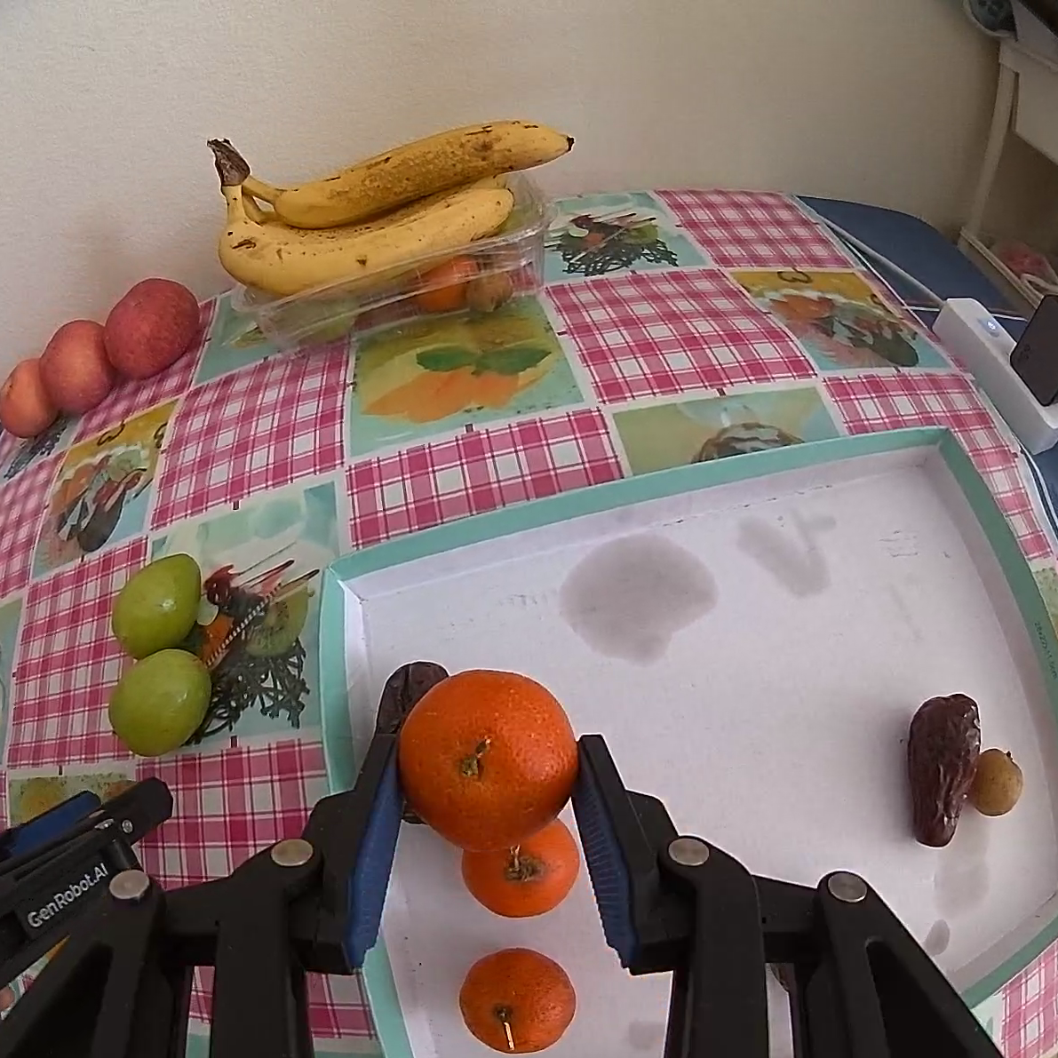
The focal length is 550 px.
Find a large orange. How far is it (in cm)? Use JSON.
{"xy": [487, 755], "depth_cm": 9.9}
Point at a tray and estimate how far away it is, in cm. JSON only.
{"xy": [838, 583], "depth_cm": 18.9}
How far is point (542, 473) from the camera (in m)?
0.230
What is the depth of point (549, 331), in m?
0.266
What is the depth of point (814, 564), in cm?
19.4
